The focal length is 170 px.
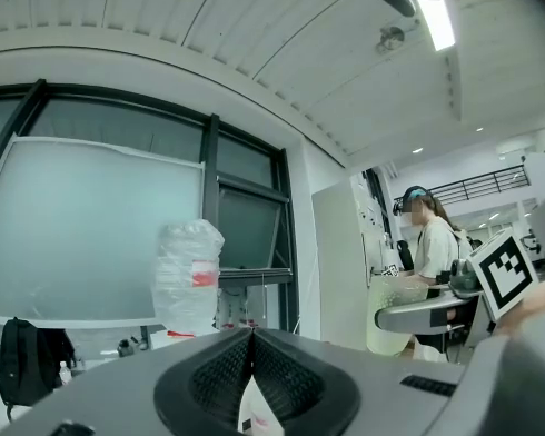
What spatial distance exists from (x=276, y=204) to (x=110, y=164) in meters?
1.555

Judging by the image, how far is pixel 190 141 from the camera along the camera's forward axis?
1.454m

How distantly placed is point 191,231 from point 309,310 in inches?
52.02

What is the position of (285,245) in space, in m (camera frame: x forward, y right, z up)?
(1.751, 0.137, -0.284)

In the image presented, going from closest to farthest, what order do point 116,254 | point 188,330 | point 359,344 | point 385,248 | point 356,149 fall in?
point 188,330 < point 116,254 < point 359,344 < point 385,248 < point 356,149

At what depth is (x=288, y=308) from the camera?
1584mm

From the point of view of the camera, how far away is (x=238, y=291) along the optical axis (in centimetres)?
174.7

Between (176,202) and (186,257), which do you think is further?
(176,202)

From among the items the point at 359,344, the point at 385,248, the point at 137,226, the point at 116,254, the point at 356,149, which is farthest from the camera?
the point at 356,149

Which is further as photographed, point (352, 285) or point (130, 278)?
point (352, 285)

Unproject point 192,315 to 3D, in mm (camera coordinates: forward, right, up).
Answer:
(474, -270, -332)

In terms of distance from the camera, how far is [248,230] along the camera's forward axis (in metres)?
1.615

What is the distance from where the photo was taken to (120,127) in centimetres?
101.8

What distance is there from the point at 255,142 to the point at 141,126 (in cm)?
119.2

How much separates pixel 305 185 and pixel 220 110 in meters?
1.123

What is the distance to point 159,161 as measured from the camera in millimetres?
1120

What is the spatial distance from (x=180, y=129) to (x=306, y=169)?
1.323m

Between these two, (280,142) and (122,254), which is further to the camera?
(280,142)

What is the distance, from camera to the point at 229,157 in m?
1.712

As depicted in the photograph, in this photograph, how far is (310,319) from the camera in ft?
4.480

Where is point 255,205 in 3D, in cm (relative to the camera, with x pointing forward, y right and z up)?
(174.6, -17.6, 13.5)

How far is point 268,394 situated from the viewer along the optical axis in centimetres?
6.9

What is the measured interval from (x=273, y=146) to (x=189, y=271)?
1904 millimetres
